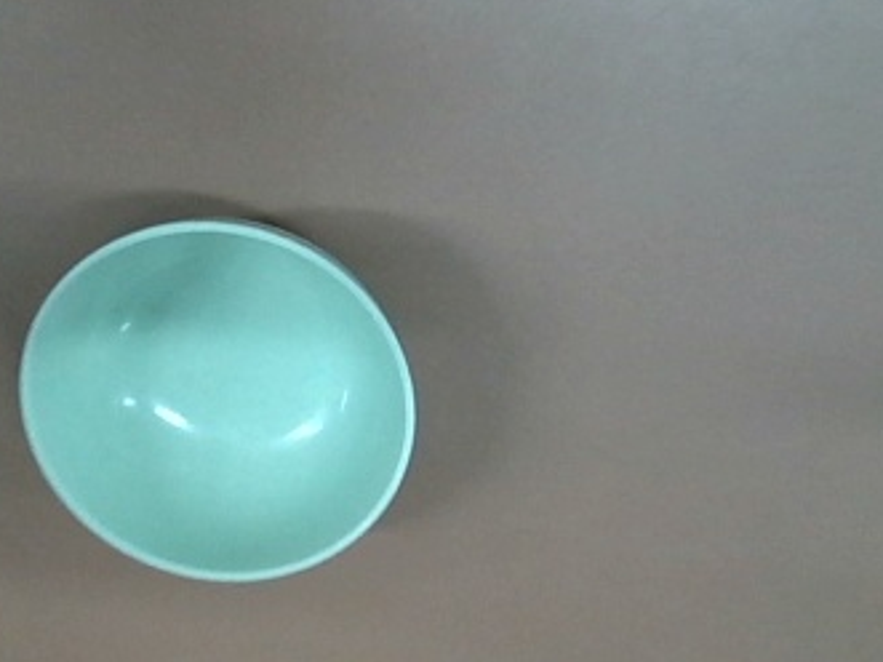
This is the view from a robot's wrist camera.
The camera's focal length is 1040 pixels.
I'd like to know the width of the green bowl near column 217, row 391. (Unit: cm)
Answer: 14 centimeters.
